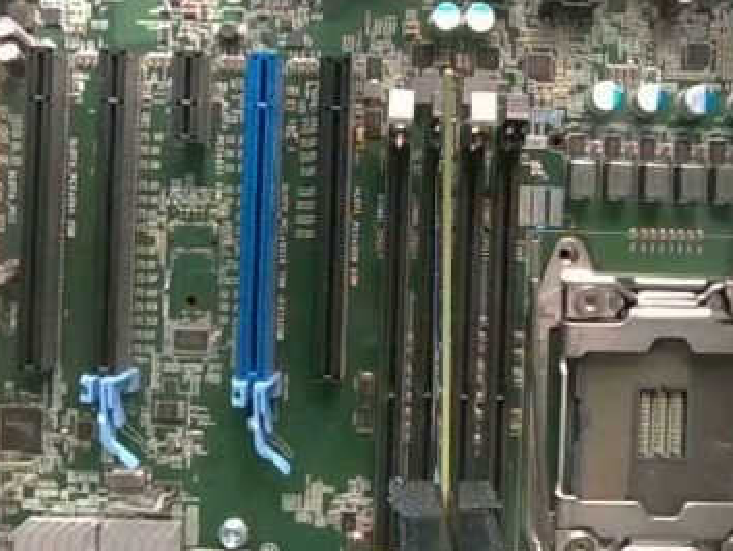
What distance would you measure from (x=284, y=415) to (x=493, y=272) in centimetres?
7.3

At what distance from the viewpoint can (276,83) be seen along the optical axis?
0.23 m

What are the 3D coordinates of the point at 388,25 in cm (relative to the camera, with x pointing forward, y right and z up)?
(23.1, 0.6, 7.2)

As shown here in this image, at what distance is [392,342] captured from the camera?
0.24 meters

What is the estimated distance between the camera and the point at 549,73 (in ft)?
0.75

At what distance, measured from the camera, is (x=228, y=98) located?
0.23 metres

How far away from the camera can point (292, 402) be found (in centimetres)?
24.1

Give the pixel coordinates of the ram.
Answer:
[450, 295]

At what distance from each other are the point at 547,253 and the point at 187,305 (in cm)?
10.5

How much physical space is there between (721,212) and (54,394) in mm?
201

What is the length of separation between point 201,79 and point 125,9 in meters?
0.03

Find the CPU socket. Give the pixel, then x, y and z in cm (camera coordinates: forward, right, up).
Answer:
(665,411), at (23.6, 8.7, -3.9)

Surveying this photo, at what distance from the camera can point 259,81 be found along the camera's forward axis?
22.4 cm

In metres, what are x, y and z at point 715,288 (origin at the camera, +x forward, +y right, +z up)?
(0.231, 0.100, -0.004)

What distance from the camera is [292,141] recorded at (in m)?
0.23

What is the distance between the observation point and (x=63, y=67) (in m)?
0.23
